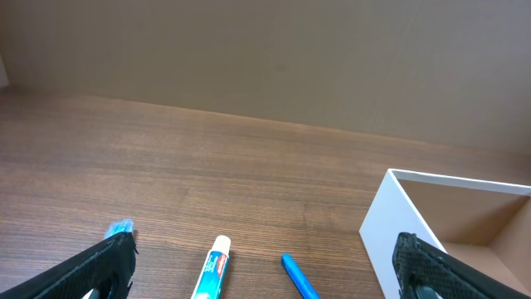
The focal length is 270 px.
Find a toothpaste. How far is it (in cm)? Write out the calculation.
Location: (211, 273)
Edges: (203, 265), (224, 273)
Size in the image = sqrt((224 - 203)^2 + (273 - 265)^2) = 22 px
Physical size ≈ 2.1 cm
Distance = focal length * physical size / size in the image = 270 * 2.1 / 22 = 25.8 cm
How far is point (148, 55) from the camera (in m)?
0.55
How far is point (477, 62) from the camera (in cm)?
55.4
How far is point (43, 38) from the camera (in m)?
0.54
